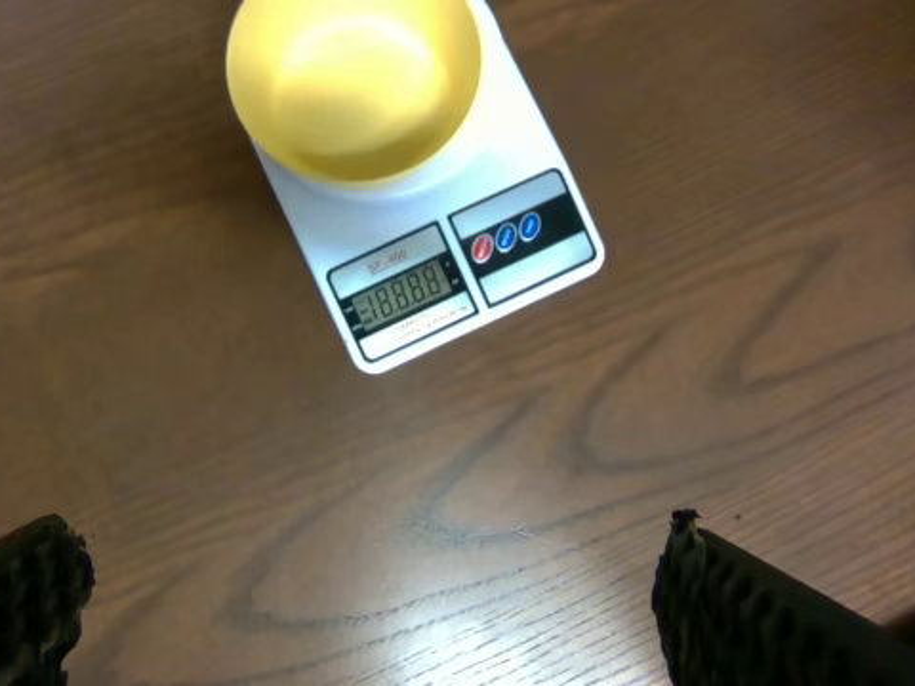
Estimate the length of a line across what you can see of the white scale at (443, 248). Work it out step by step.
Physical size ≈ 15.1 cm
Opposite edges: (303, 253), (549, 131)
Size in the image = √((549 - 303)² + (253 - 131)²) = 275 px
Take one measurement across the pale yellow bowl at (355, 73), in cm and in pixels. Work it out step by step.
Physical size ≈ 11.5 cm
Opposite edges: (231, 91), (477, 91)
Size in the image = 477 - 231 = 246 px
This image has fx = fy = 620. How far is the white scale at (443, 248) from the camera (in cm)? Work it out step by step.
Depth = focal length × physical size / size in the image = 620 × 15.1 / 275 = 34.0 cm
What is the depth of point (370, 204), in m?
0.335
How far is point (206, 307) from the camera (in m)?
0.356
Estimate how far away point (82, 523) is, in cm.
34.5
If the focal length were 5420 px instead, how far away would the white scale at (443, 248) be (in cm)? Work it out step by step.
Depth = focal length × physical size / size in the image = 5420 × 15.1 / 275 = 297.6 cm
